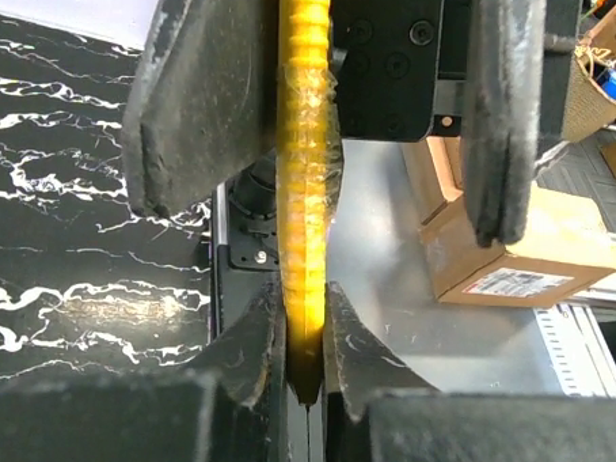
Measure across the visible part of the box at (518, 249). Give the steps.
Physical size ≈ 24.1 cm
Endpoints: (427, 263), (608, 236)
Size in the image = √((608 − 427)² + (263 − 236)²) = 183 px
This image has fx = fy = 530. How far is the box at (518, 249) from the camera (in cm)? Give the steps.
Depth = focal length × physical size / size in the image = 530 × 24.1 / 183 = 69.8 cm
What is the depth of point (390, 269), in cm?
69.9
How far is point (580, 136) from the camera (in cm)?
288.7
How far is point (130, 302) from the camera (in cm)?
53.5
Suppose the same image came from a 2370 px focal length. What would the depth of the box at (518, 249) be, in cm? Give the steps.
Depth = focal length × physical size / size in the image = 2370 × 24.1 / 183 = 312.1 cm
